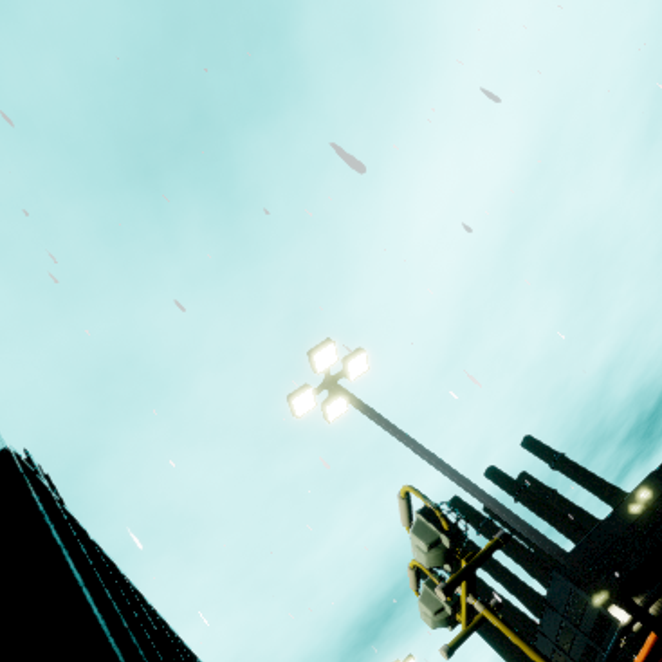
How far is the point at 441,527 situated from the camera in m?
2.61

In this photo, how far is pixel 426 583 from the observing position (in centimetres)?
314

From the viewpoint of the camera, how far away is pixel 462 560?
102 inches

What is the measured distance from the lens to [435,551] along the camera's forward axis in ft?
8.57

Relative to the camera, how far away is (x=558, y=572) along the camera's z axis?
56924 millimetres

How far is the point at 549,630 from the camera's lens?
213 ft

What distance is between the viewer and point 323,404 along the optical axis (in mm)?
14961

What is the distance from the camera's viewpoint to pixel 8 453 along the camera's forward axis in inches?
33.8

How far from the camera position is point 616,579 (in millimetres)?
55614
